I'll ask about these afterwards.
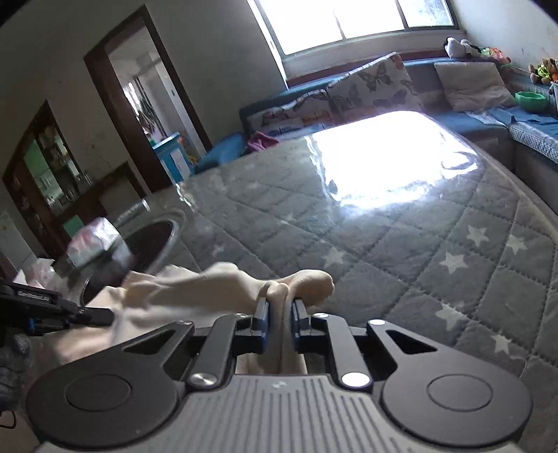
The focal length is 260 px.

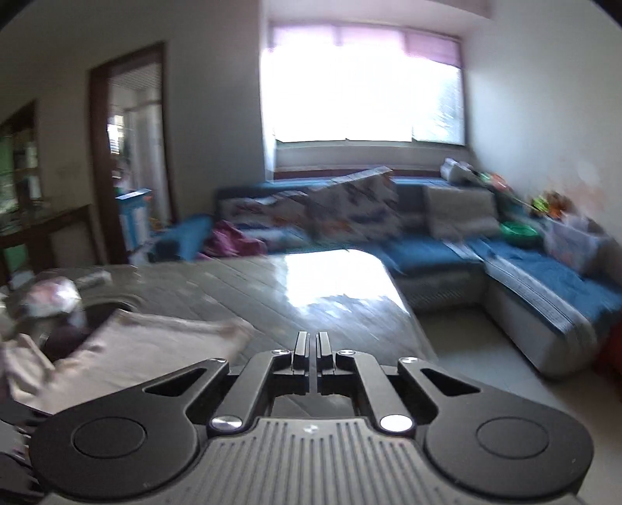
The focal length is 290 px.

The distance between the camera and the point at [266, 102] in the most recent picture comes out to 2.032 meters.
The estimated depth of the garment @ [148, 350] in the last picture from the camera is 0.384 meters.
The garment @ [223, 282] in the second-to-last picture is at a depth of 0.205 meters.
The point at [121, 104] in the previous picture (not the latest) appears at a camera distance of 1.981 meters.
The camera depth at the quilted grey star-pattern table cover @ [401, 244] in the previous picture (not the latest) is 0.224 meters.
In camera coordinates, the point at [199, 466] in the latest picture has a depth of 0.042 meters.
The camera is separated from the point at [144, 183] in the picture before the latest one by 2.419 meters.
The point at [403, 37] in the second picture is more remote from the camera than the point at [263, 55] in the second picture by 0.342 meters.
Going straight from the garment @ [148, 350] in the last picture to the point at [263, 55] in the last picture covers 2.341 meters.
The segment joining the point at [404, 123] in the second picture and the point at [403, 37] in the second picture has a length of 1.015 meters.
